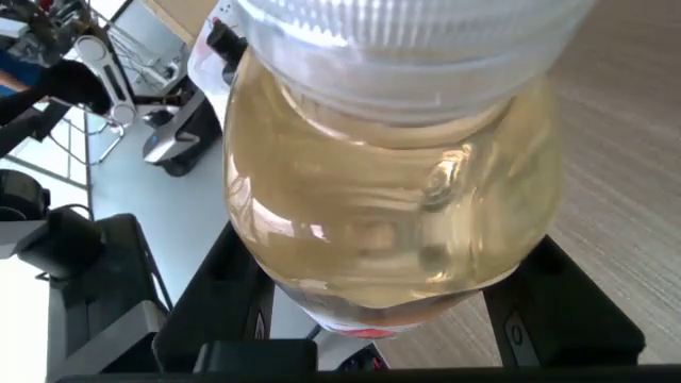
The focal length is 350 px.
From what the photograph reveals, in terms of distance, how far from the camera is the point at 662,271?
21.6 centimetres

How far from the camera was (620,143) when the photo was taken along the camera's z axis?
0.261 meters

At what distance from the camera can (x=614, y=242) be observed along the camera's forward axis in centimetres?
23.5

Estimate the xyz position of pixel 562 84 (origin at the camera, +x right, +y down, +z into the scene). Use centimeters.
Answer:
(19.7, -9.3, 30.8)

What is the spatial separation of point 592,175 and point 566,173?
0.054 ft

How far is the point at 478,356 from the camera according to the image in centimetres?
24.3

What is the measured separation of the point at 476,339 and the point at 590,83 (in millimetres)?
234

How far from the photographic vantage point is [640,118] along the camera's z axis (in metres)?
0.263

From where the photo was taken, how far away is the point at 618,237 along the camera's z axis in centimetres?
23.5

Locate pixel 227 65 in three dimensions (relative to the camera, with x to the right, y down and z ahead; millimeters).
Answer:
(-142, -156, 436)

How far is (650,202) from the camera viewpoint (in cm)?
23.5

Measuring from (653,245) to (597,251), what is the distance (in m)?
0.030

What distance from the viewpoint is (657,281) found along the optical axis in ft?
0.704

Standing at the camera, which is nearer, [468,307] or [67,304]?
[468,307]

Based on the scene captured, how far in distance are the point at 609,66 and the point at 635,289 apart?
0.620 feet

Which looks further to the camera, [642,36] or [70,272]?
[70,272]

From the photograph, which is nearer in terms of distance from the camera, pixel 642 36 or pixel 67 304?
pixel 642 36
